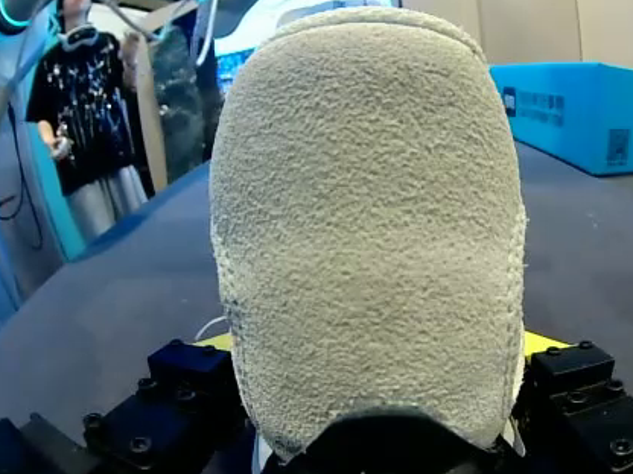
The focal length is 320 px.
Tell me the distance between the camera and pixel column 568, row 309. No need to be exact. Tell me briefly. Estimated at 0.13 m.
Pixel column 495, row 28 and pixel column 203, row 94: distance? No need to be exact. Tell me briefly. Just about 2.13 m.
How much deeper does pixel column 518, row 117 sit in the image than pixel column 113, row 248? No need to be exact. Answer in a sentence. Depth difference is 0.13 m.
Next, the distance between pixel column 518, row 117 and pixel column 629, row 353. No need to be exact. Tell me briefly. Best guess: 0.49 m.
How much further away from here is pixel column 495, row 28 than pixel column 629, row 353? No need to be exact. Tell me briefly. Around 1.53 m deeper.
